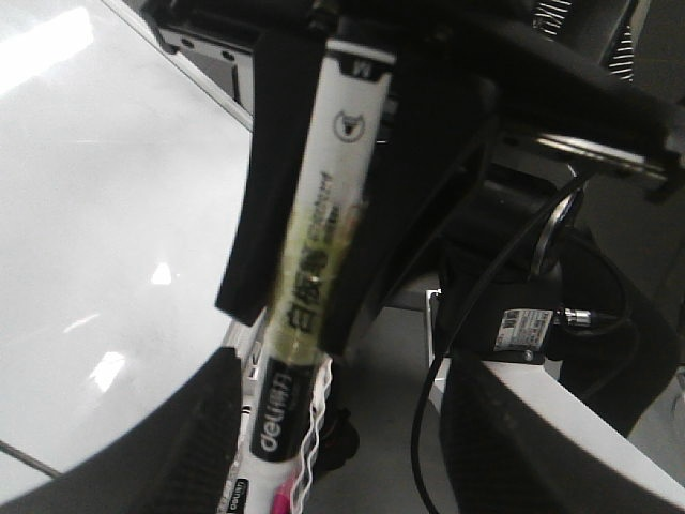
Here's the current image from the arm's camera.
Report the depth value at the surface at (x=466, y=229). In cm, please. Just the number.
=> 41
Quick one: the surface at (x=531, y=372) nearer the lens than the surface at (x=118, y=287)? Yes or no?
=> No
Find the distance between the surface at (x=391, y=165) and the camera. In cm, please. Just the number.
=> 13
Check whether the surface at (x=408, y=99) lies at a greater depth than the surface at (x=46, y=162). Yes or no?
=> No
